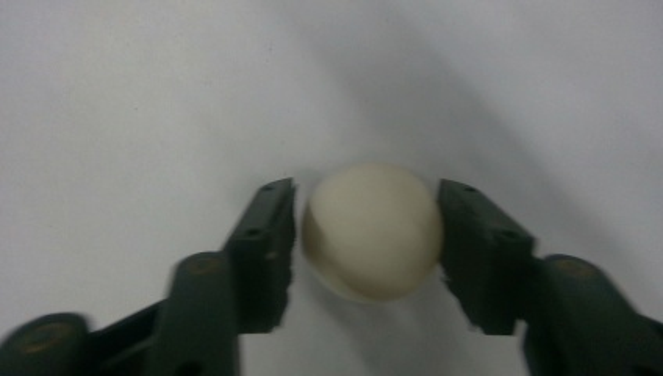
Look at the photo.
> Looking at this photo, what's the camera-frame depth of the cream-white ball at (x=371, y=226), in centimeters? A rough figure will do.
8
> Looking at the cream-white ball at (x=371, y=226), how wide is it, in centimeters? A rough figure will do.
4
